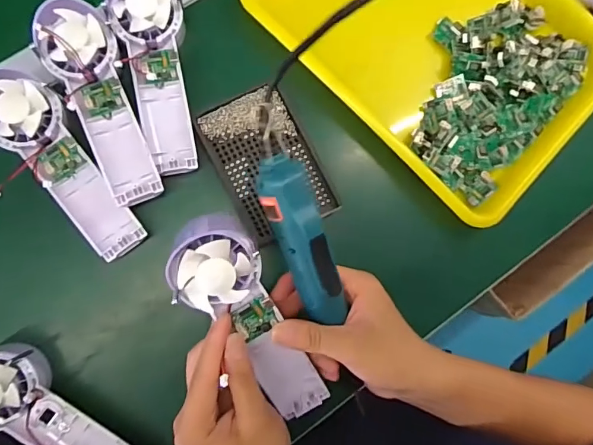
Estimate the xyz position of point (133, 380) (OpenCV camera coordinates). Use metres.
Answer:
(-0.139, 0.135, 0.387)

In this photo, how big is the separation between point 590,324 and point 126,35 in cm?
131.7

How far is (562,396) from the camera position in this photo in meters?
0.35

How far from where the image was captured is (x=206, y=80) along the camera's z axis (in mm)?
470

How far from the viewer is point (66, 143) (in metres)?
0.38

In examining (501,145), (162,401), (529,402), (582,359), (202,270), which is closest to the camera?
(202,270)

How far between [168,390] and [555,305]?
1.16 m

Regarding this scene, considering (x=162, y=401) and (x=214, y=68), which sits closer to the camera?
(x=162, y=401)

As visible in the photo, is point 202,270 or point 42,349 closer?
point 202,270

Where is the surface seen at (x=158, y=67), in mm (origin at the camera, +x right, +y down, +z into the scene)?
(-122, -138, 402)

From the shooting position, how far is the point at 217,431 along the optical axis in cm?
31.1

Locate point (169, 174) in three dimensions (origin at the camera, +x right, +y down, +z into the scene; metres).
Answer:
(-0.112, -0.043, 0.398)

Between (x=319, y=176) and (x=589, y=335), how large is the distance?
1135 millimetres

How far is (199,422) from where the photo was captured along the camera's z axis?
1.007 feet

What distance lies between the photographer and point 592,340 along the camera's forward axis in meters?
1.19

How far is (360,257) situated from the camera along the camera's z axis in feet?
1.53

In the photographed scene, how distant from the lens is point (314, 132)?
1.476 ft

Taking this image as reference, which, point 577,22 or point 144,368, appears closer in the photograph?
point 144,368

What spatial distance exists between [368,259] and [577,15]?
1.062ft

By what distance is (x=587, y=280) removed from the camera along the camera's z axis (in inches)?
47.80

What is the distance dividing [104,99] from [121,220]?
0.10m

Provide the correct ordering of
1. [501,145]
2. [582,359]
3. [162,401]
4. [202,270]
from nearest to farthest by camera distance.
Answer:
[202,270]
[162,401]
[501,145]
[582,359]

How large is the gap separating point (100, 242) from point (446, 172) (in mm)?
322
